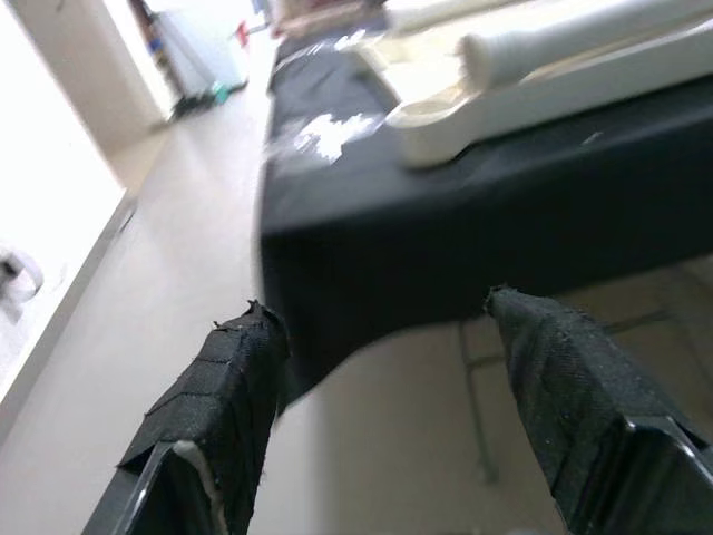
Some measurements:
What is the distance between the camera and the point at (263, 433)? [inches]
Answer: Looks like 3.4 inches.
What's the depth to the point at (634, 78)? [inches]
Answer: 12.7 inches from the camera.
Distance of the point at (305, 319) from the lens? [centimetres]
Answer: It's roughly 29.4 centimetres from the lens.
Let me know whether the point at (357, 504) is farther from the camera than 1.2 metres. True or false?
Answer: false
